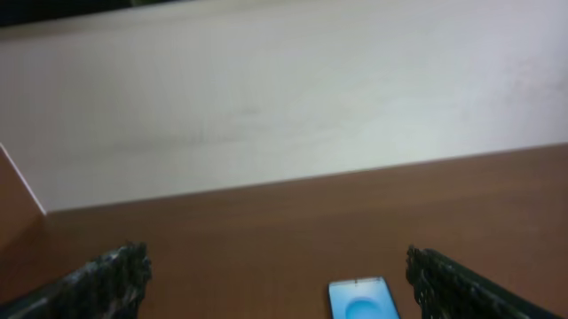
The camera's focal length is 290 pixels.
camera to the point at (178, 58) longer than camera to the point at (98, 203)? (yes/no)
Answer: No.
Work out how far the point at (326, 92) is from the camera's viewpoint. (Unit: millimetres) Number only.
Answer: 577
Camera distance of the point at (161, 133)? (Unit: millimetres) Number only.
Answer: 601
How far is the point at (100, 198) from where the picture was taken? (Unit: millimetres) Number only.
Answer: 663
what's the real distance the point at (98, 203) to the point at (202, 81)
(Unit: millimetres) Number only.
Answer: 391
